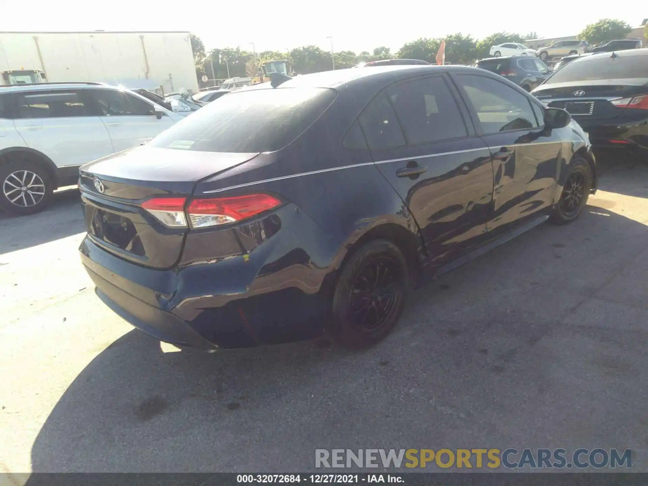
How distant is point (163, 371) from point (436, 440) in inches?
66.5

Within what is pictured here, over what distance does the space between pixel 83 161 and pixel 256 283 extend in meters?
5.96

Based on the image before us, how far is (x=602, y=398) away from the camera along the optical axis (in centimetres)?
246

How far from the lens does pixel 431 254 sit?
324 cm

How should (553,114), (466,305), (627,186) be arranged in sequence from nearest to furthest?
(466,305)
(553,114)
(627,186)

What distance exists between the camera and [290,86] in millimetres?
3178

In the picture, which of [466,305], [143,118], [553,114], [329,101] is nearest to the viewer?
[329,101]

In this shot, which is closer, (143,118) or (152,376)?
(152,376)

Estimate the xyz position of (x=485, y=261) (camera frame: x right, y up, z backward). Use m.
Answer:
(1.48, -0.16, -4.32)

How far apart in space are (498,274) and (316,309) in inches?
82.1

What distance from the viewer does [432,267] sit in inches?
130

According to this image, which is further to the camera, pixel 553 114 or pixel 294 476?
pixel 553 114

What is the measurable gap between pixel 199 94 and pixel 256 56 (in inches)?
2608

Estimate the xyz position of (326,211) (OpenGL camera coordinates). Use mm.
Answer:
(12, 170, -2525)

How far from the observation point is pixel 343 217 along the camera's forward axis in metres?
2.59

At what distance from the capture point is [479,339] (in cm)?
307

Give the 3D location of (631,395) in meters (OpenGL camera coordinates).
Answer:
(1.60, -0.79, -2.46)

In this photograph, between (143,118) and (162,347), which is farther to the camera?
(143,118)

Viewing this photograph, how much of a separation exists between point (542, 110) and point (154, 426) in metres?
4.04

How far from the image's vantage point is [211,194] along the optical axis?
2.23 metres

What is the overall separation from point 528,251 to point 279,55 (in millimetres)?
75908

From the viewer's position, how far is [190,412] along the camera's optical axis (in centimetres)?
256

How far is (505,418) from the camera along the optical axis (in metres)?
2.38
